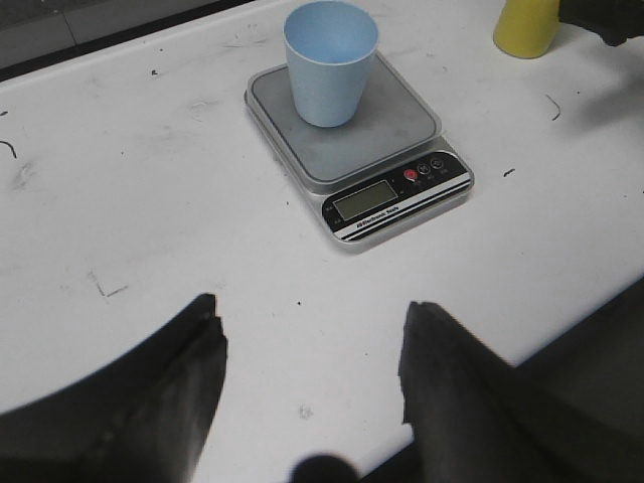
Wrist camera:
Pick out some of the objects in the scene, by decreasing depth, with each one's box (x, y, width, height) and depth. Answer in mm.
1. yellow cup: [493, 0, 66, 58]; 528 mm
2. digital kitchen scale: [246, 52, 228, 199]; 438 mm
3. light blue cup: [284, 0, 94, 128]; 432 mm

